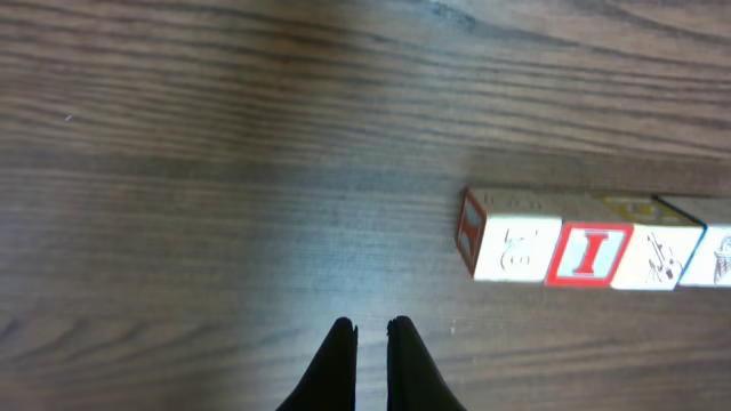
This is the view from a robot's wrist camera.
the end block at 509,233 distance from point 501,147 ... 0.04 m.
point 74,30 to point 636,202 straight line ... 0.24 m.
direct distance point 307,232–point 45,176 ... 0.11 m.
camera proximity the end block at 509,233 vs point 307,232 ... The end block at 509,233.
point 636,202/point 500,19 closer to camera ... Point 500,19.
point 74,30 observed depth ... 0.13 m.
